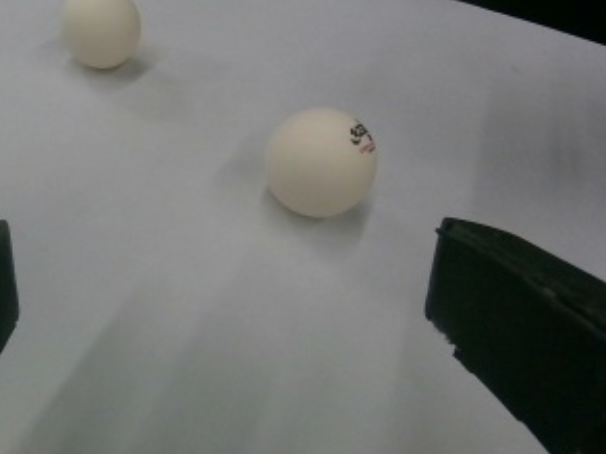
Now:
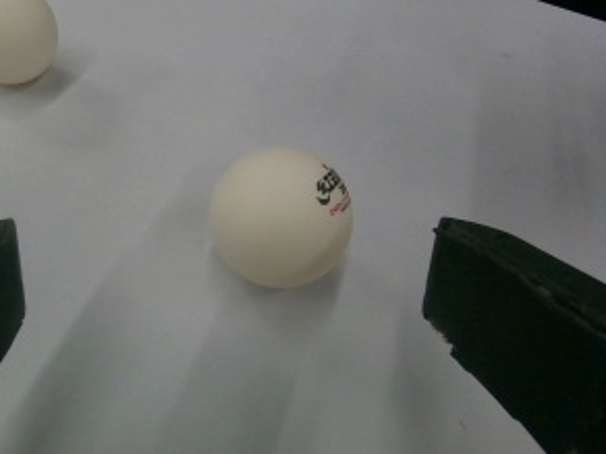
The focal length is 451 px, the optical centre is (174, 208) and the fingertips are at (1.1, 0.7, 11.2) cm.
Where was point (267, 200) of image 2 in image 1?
[311, 142]
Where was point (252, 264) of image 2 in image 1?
[296, 194]
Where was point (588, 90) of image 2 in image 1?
[587, 99]
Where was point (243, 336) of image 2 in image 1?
[280, 264]
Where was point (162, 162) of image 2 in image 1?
[222, 131]
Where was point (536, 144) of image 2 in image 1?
[537, 138]
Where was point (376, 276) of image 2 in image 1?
[395, 222]
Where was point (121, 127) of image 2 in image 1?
[188, 104]
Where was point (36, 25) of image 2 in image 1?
[125, 23]
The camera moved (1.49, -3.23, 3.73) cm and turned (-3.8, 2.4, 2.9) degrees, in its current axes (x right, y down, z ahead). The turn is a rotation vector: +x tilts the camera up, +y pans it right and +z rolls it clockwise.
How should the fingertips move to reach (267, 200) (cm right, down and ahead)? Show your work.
Same point in image 1: (311, 142)
Lens distortion: small
Without the rotation = (311, 142) rotated by (3.8, -2.4, -2.9) degrees = (288, 106)
Shift in y = 106 - 200 = -94 px
Pixels from centre = 106 - 208 = -102 px
Depth = (focal length * move down - pixels from centre * move ahead) / shift = (451 * (-3.23) - (-102) * 3.73) / (-94) = (-1456.73 - (-380.46)) / (-94) = -1076.27 / (-94) = 11.4 cm
Right of the camera = (x - centre x) * depth / focal length = (267 - 174) * 11.4 / 451 = 2.4 cm
Down from the camera = (y - centre y) * depth / focal length = (200 - 208) * 11.4 / 451 = -0.2 cm
Offset = (right, down, depth) - fingertips = (2.4, -0.2, 11.4) - (1.1, 0.7, 11.2) = (1.3, -0.9, 0.2) cm
If I closed now, would that point be between the fingertips? maybe
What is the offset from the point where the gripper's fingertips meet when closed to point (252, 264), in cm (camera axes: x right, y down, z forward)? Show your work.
Same point in image 1: (296, 194)
Lens distortion: small
Without the rotation = (296, 194) rotated by (3.8, -2.4, -2.9) degrees = (275, 159)
Shift in y = 159 - 264 = -105 px
Pixels from centre = 159 - 208 = -49 px
Depth = (focal length * move down - pixels from centre * move ahead) / shift = (451 * (-3.23) - (-49) * 3.73) / (-105) = (-1456.73 - (-182.77)) / (-105) = -1273.96 / (-105) = 12.1 cm
Right of the camera = (x - centre x) * depth / focal length = (252 - 174) * 12.1 / 451 = 2.1 cm
Down from the camera = (y - centre y) * depth / focal length = (264 - 208) * 12.1 / 451 = 1.5 cm
Offset = (right, down, depth) - fingertips = (2.1, 1.5, 12.1) - (1.1, 0.7, 11.2) = (1.0, 0.8, 0.9) cm
If I closed now, would that point be between the fingertips? maybe
